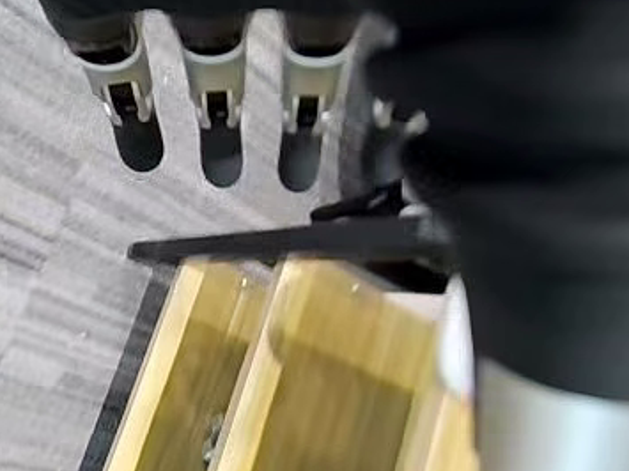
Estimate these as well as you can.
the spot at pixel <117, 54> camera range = 13.2 centimeters
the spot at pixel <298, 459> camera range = 49.5 centimeters
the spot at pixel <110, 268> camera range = 68.4 centimeters
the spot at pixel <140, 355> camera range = 70.6 centimeters
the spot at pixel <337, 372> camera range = 52.8 centimeters
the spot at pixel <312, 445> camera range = 50.6 centimeters
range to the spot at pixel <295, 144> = 17.5 centimeters
